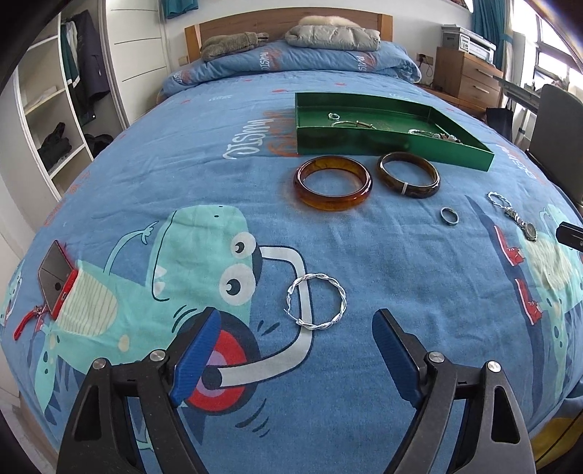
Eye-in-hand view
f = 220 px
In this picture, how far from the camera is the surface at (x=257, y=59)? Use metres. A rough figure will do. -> 0.89m
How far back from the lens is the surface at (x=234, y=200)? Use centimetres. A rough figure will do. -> 20cm
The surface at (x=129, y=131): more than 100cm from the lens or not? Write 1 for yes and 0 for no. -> 0
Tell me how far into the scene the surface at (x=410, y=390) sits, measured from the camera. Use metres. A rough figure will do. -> 0.06m
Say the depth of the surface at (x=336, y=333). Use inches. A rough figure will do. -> 5in
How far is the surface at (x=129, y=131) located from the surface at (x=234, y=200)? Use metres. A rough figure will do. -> 0.69m
